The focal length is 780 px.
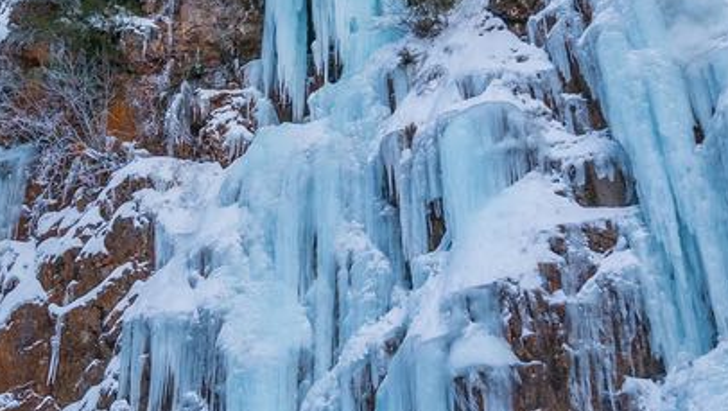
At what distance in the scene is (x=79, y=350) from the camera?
9980 mm

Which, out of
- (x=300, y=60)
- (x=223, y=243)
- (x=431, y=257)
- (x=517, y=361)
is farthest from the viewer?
(x=300, y=60)

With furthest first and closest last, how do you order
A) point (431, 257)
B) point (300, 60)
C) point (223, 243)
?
point (300, 60)
point (223, 243)
point (431, 257)

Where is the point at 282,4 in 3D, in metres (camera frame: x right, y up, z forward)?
(-1.25, 2.97, 12.12)

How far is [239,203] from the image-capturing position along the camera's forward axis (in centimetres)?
1024

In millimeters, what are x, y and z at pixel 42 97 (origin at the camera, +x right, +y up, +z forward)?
(-5091, 1654, 12399)

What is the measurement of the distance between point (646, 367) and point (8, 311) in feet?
27.2

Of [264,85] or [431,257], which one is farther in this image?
[264,85]

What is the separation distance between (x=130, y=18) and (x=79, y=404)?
241 inches

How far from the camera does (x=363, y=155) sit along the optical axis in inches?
387

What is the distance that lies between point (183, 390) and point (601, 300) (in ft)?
16.2

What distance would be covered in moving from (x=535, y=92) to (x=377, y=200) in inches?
85.1

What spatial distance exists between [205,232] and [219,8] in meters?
4.39

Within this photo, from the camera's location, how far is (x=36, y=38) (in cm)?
1272

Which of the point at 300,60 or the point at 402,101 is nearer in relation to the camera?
the point at 402,101

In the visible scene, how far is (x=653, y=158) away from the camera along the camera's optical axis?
758cm

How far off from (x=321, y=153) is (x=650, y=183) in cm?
413

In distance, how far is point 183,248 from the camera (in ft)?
32.8

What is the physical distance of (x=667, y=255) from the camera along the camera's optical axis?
719 centimetres

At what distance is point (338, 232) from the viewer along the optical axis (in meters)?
9.35

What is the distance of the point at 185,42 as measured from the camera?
40.8 ft

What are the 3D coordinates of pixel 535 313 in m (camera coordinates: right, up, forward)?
(1.58, -1.02, 7.18)
